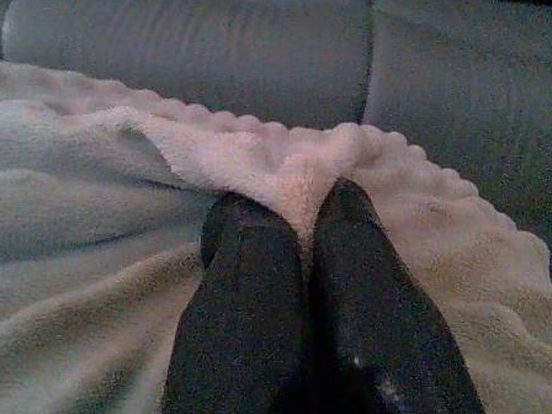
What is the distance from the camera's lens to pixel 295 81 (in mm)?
685

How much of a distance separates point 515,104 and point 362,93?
0.20 m

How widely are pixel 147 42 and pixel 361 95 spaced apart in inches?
12.24

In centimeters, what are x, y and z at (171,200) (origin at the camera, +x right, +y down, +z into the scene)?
(-2.3, -0.2, 10.8)

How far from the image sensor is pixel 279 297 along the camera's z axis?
6.4 cm

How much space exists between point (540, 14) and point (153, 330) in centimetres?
102.1

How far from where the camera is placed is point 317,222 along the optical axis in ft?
0.27

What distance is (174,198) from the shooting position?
10.8 centimetres

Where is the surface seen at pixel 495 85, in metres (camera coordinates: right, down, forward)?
(0.304, -0.169, 0.694)

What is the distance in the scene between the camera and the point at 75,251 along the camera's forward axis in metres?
0.10

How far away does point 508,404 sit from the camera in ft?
0.27

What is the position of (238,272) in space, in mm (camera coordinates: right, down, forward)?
(-5, 9, 67)

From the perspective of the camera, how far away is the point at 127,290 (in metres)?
0.10

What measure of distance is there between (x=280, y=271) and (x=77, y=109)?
9.5 cm

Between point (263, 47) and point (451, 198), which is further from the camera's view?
point (263, 47)

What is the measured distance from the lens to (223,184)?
9.7cm

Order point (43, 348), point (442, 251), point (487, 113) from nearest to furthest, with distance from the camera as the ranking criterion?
1. point (43, 348)
2. point (442, 251)
3. point (487, 113)

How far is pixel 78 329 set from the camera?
0.289 feet

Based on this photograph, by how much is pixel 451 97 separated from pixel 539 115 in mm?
117

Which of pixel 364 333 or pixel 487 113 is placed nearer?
pixel 364 333

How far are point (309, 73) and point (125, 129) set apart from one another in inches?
23.97

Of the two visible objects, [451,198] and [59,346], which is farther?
[451,198]

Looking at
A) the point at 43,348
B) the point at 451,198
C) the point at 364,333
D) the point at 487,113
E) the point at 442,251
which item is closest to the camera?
the point at 364,333
